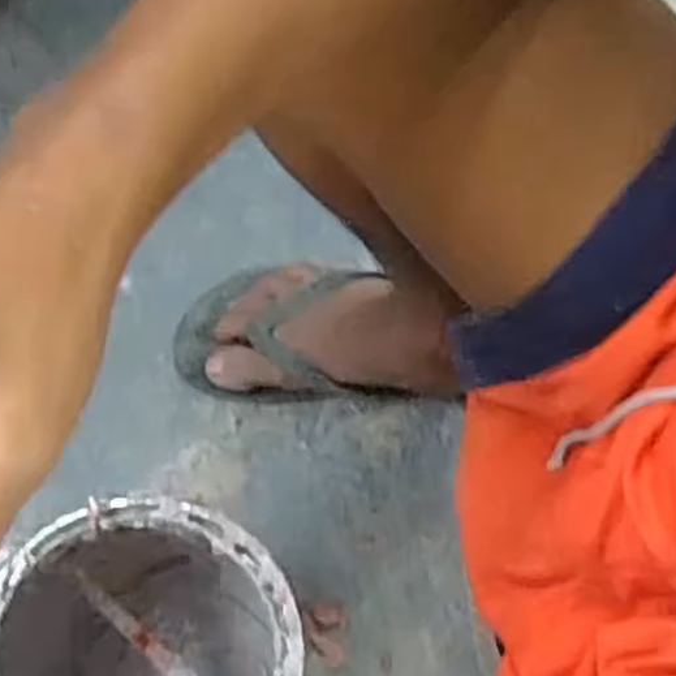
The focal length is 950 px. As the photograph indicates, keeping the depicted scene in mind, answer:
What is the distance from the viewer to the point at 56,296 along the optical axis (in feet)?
0.817

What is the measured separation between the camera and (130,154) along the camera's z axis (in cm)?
26.9

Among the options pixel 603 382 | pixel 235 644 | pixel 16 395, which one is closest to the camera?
pixel 16 395

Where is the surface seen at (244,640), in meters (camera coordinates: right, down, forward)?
(-0.066, 0.212, 0.660)

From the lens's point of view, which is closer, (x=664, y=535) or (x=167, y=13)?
(x=167, y=13)

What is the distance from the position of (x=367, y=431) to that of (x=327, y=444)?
33 mm

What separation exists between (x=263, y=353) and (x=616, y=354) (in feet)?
1.049

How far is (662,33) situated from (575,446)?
208mm

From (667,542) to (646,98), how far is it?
20.3 cm

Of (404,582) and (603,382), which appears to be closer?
(603,382)

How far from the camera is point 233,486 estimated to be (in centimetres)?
71.1

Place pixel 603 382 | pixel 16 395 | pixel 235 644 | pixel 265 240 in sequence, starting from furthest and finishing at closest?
pixel 265 240 → pixel 235 644 → pixel 603 382 → pixel 16 395

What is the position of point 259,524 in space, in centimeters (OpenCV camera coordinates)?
(-5.8, 13.8, 70.1)

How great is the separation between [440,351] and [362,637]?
21.2 cm

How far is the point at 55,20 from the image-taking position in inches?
34.78

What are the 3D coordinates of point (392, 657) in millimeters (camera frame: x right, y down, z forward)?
(39, 225, 664)

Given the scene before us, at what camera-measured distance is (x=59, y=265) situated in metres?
0.249

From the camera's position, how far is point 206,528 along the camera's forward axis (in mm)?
485

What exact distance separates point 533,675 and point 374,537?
0.721 ft

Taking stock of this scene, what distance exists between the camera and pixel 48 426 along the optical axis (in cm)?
24.9

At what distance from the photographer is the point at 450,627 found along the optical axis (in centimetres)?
67.6

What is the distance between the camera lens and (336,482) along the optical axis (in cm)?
71.6

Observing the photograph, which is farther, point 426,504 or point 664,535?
point 426,504
